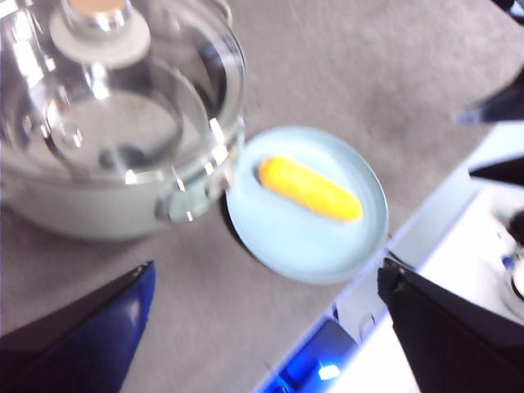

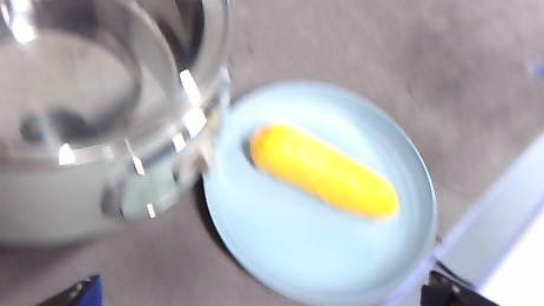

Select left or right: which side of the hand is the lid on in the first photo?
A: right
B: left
B
